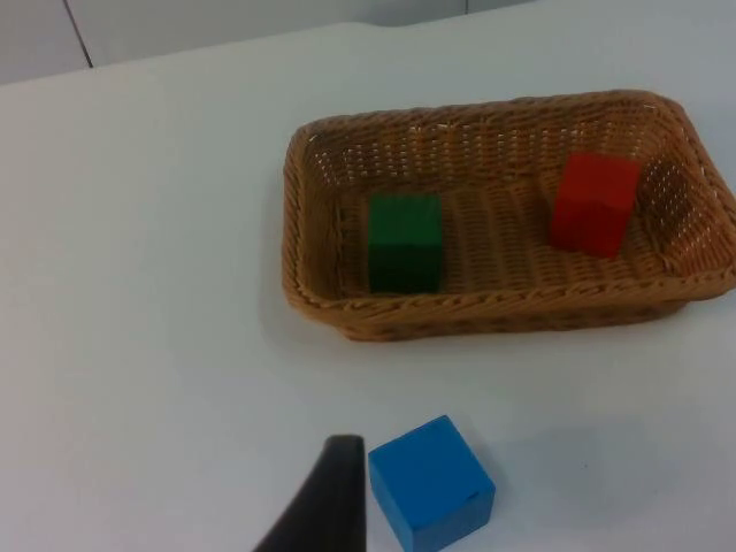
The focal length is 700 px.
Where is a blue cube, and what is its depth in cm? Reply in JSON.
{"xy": [430, 482], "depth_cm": 36.5}
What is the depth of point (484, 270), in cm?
50.6
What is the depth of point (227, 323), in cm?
49.8
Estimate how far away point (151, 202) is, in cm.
58.2
